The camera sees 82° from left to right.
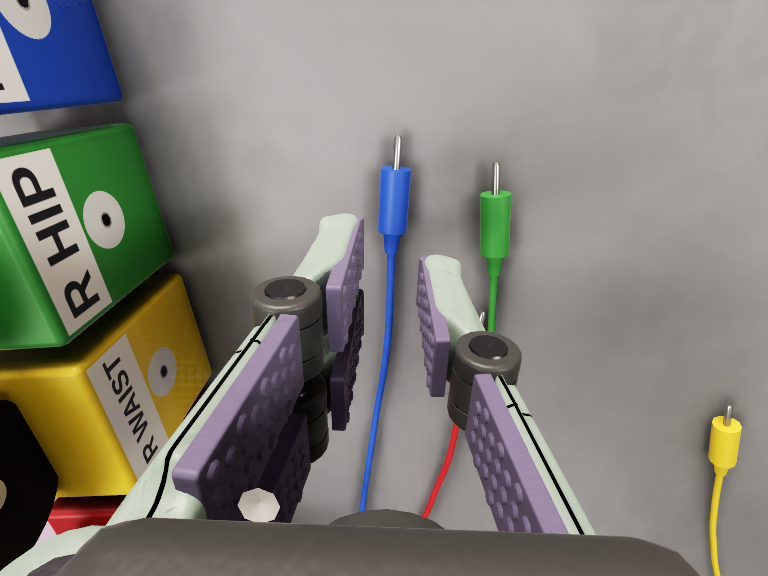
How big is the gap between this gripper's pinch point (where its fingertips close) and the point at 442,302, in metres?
0.02

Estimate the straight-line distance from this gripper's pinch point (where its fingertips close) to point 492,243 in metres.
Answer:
0.08

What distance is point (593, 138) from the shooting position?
18.5 centimetres

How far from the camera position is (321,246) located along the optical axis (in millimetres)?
115

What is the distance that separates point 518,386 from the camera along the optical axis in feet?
0.80

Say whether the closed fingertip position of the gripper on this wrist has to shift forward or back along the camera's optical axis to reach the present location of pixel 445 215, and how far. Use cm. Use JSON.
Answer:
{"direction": "forward", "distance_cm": 6.8}

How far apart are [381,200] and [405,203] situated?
1.0 centimetres

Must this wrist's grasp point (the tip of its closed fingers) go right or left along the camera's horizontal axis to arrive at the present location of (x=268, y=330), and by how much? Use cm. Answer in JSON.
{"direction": "left", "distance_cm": 2.3}

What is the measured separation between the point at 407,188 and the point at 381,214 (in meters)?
0.02

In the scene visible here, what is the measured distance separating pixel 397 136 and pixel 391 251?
50 millimetres

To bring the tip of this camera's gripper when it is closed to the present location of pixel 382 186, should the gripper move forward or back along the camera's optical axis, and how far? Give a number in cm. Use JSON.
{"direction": "forward", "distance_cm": 5.3}

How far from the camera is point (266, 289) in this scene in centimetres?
9.1

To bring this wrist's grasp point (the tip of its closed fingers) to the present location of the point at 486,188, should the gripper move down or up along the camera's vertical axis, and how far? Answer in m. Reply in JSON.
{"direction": "up", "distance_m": 0.049}

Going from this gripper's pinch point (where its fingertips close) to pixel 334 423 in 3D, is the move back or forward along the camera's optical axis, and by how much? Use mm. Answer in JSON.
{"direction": "back", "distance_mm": 17}

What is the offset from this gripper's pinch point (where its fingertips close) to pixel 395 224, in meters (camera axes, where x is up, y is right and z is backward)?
(0.033, 0.003, -0.058)

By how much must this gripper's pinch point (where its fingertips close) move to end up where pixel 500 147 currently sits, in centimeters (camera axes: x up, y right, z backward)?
(6.5, 4.8, -5.4)

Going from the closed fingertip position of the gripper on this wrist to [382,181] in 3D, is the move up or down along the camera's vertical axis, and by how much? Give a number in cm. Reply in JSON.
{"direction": "up", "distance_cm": 5.0}

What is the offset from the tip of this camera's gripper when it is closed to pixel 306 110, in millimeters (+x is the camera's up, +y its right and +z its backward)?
(79, -34, -50)

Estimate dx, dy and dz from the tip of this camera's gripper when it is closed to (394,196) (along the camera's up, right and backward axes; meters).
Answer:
(0.044, 0.003, -0.052)

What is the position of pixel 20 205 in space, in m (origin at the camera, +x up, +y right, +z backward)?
(0.024, -0.107, -0.129)
